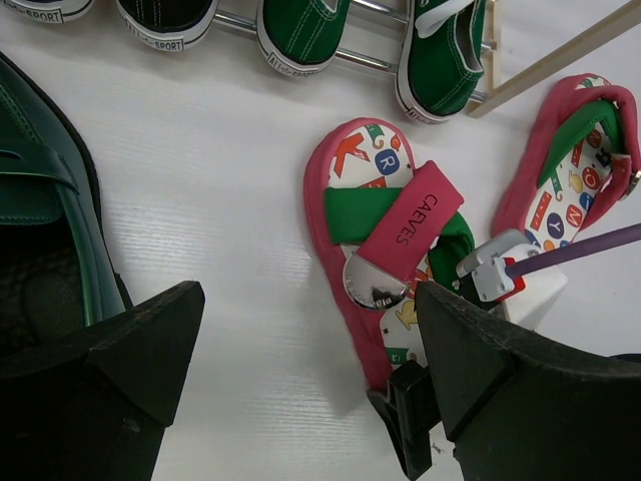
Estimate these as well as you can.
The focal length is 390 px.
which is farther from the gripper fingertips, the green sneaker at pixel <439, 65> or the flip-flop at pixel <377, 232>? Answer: the green sneaker
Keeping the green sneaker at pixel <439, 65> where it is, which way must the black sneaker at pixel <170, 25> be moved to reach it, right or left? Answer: right
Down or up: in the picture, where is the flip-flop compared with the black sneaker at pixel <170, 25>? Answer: down
